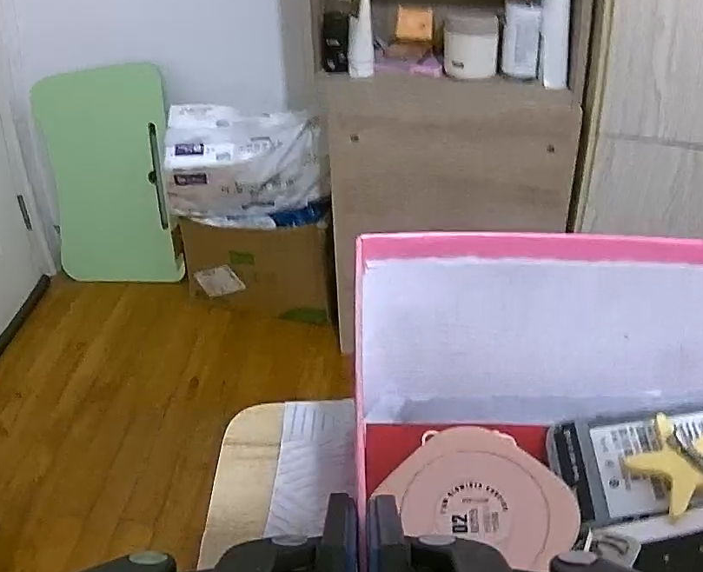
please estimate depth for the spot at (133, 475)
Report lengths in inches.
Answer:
47.1in
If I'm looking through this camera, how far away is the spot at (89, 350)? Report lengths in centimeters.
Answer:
151.1cm
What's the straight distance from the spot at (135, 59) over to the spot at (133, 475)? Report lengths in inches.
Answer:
38.7in
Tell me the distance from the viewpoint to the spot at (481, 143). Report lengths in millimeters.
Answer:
1144mm
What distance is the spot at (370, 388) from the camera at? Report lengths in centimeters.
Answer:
29.2cm
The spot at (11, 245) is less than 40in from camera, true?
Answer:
no
